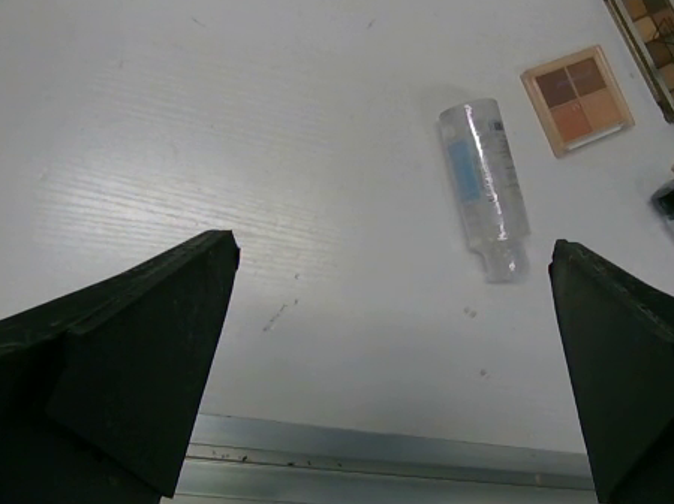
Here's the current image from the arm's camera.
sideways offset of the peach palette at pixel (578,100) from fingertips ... Right 12.6 cm.
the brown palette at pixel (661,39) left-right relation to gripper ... Right.
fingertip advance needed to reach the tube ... 15.8 cm.
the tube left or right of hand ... Right.
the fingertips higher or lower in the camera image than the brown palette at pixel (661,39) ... Lower.
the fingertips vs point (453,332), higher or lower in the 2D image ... Higher.
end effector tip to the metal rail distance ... 28.5 cm.
